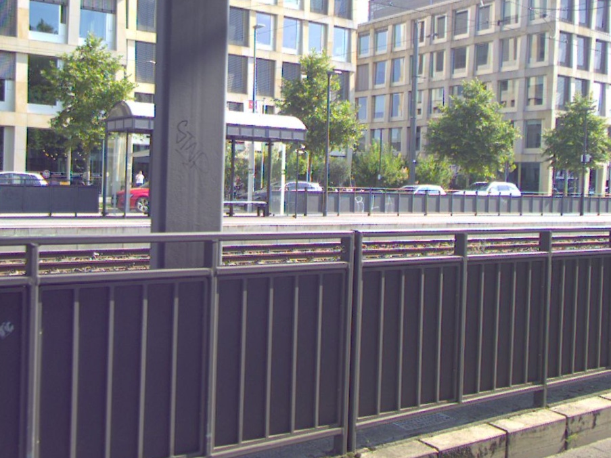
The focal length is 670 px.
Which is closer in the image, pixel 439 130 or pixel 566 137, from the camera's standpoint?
pixel 439 130

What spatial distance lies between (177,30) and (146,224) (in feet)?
2.41

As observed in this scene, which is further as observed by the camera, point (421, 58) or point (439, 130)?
point (421, 58)

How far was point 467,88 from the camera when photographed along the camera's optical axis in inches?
1745

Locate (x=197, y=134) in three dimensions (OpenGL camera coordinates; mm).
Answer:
(-434, 363, -2618)

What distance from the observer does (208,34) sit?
2601 millimetres

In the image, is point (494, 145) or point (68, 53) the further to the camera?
point (494, 145)

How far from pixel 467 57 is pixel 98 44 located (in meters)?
42.7

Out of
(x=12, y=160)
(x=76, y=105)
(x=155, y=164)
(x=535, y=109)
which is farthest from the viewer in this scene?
(x=535, y=109)

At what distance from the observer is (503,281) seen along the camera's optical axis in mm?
3682

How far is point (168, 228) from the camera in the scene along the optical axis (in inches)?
98.0

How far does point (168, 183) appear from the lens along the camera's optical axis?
2571 mm

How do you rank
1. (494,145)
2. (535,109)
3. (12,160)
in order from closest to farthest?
(12,160)
(494,145)
(535,109)

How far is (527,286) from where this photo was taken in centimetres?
385

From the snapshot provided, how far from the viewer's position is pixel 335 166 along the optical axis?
164 ft

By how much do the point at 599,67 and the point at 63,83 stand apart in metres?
55.0

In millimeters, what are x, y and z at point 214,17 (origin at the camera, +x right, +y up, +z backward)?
(-360, 800, -2571)

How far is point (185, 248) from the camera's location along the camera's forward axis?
2592 mm

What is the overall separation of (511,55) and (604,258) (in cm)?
5787

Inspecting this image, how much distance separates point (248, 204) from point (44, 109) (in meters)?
18.3

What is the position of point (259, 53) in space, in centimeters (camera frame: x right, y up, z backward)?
(-394, 1413, -5529)

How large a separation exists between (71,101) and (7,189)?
1303 cm

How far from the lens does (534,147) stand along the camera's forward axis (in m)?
62.5
